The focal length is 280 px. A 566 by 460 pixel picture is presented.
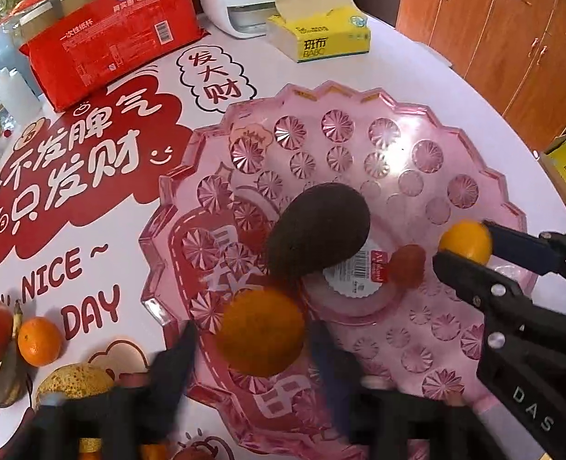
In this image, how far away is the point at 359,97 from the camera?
223 mm

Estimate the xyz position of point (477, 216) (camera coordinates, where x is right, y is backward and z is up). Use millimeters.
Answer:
(162, -194, 15)

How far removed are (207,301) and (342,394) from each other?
0.106 meters

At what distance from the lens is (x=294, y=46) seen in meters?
0.336

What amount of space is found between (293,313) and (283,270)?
0.267 feet

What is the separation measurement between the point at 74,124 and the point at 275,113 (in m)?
0.322

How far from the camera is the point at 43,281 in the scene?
205 mm

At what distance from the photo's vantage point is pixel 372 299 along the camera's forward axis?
204 millimetres

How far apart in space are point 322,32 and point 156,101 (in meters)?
0.247

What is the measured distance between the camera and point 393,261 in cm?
19.9

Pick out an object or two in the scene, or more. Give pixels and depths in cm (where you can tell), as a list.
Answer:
- dull orange (260,331): 9.7 cm
- pink plastic fruit tray (413,156): 22.6 cm
- yellow tissue box (322,37): 32.8 cm
- dark banana (0,381)
- bright orange (465,241): 12.3 cm
- yellow spotted fruit (76,381): 12.4 cm

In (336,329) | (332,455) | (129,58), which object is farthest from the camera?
(129,58)

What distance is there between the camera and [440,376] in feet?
0.468

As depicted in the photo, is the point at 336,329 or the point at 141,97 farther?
the point at 141,97

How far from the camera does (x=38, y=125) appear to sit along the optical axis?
1.082 ft

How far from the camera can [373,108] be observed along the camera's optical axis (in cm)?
22.5

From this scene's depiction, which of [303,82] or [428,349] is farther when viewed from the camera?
[303,82]

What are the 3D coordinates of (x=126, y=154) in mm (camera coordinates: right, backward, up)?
(-173, -277, 89)
